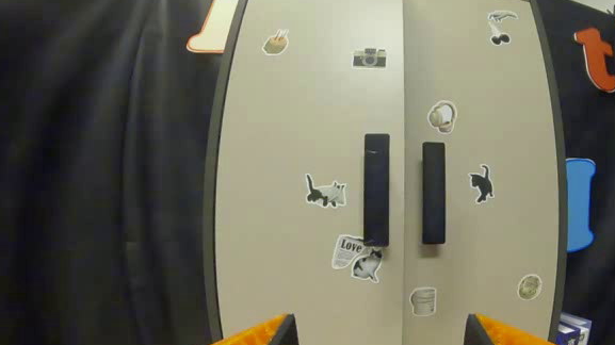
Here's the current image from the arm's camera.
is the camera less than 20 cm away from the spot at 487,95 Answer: no
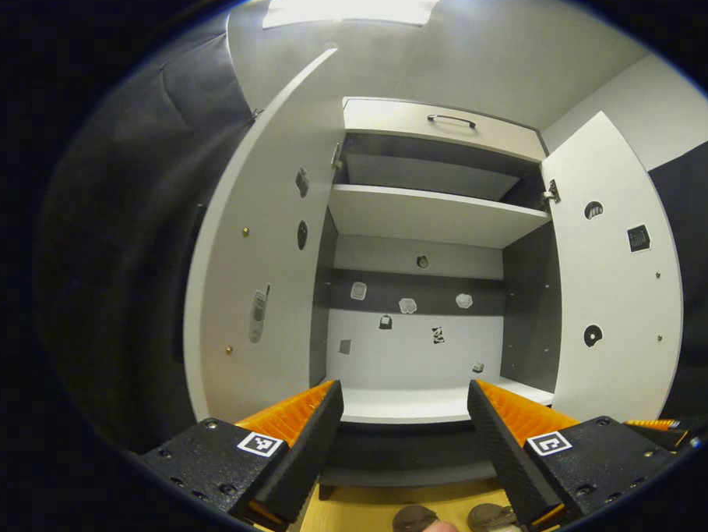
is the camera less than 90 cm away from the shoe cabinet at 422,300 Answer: yes
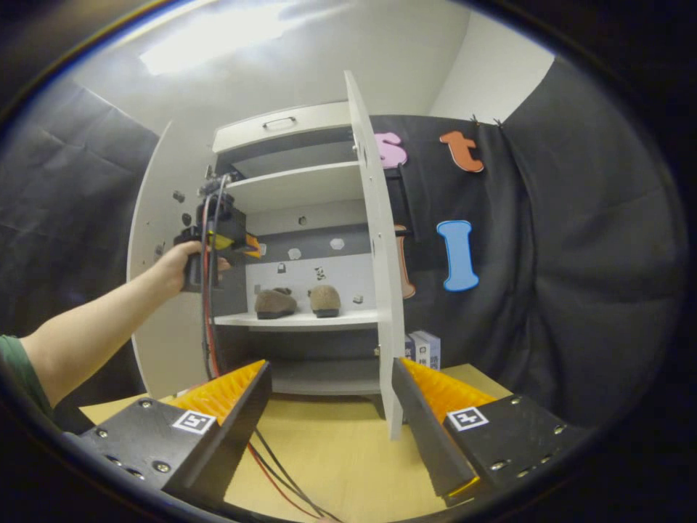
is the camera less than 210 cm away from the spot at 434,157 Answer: yes
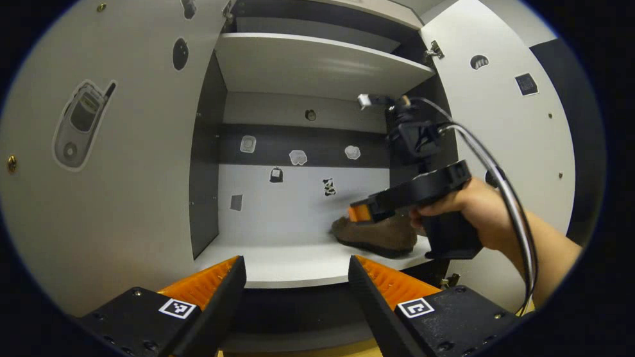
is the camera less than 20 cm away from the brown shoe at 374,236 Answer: no
